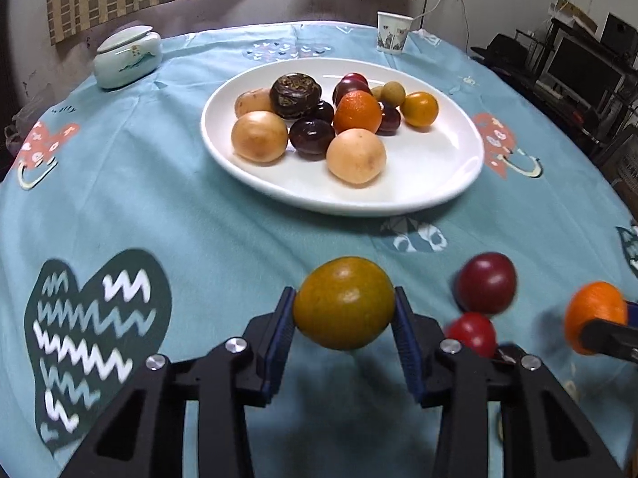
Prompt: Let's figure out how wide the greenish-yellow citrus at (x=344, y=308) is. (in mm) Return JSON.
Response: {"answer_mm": 36}

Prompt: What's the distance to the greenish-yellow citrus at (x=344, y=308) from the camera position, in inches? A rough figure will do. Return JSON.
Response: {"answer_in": 4}

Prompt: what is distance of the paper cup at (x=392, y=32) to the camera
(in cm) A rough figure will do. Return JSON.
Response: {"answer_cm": 44}

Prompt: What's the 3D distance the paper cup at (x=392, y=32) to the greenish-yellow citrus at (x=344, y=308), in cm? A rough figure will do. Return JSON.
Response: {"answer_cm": 53}

